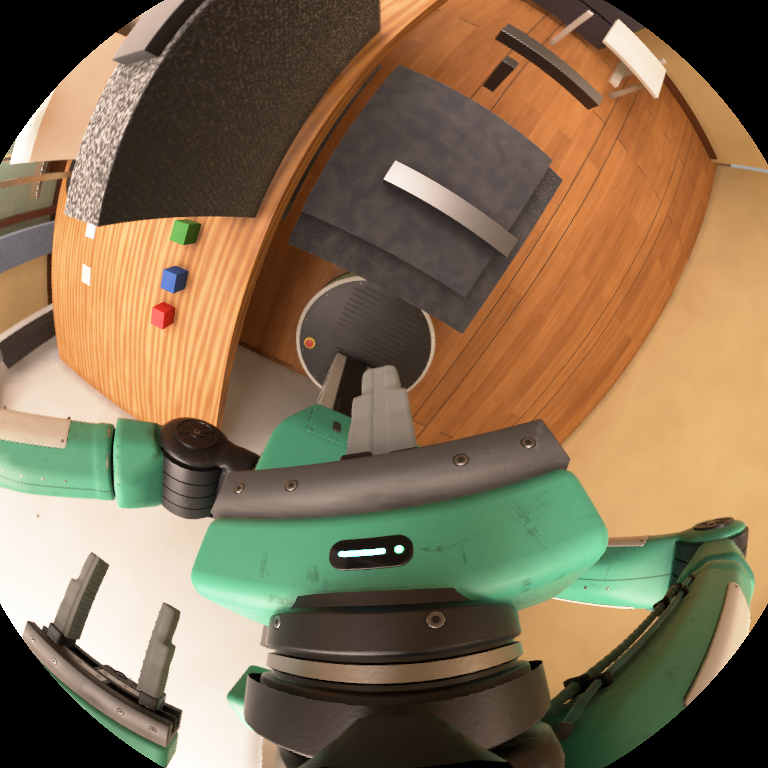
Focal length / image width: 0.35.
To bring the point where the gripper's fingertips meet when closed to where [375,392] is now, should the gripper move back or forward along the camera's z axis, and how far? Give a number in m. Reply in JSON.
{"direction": "back", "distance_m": 0.029}

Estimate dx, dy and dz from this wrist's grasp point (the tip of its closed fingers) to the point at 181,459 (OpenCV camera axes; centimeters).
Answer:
(-22.6, 8.6, 6.5)

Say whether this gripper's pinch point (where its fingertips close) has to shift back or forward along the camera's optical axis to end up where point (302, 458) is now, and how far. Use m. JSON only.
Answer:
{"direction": "forward", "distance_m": 0.155}

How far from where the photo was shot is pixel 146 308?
47.5 cm

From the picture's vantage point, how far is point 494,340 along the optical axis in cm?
133.3

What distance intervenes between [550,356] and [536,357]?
0.104 meters

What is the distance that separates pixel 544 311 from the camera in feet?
4.050

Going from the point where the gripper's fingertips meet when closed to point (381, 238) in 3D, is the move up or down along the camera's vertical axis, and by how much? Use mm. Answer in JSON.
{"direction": "up", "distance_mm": 324}

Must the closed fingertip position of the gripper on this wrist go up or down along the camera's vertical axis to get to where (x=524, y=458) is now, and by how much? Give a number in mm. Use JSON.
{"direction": "down", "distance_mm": 22}

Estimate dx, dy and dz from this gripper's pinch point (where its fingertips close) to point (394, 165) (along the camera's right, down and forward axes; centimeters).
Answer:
(2.1, -41.3, 22.3)

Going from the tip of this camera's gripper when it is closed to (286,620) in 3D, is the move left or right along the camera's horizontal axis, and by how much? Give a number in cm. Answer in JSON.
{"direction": "left", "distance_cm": 1.8}

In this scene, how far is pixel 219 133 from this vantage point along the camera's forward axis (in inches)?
6.59

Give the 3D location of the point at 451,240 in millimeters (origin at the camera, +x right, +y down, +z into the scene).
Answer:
(154, -328, 535)

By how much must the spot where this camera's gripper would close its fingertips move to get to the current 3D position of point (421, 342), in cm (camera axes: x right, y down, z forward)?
(15.2, -16.5, 89.1)

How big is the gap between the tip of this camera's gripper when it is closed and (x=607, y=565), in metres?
0.337

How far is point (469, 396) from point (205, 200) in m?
1.515

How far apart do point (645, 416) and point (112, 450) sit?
225.0 centimetres

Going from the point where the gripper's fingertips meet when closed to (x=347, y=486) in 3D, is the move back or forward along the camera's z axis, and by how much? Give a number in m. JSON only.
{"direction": "back", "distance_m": 0.095}

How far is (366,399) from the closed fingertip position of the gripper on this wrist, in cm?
3.7

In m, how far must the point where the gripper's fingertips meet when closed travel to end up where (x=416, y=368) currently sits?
0.964
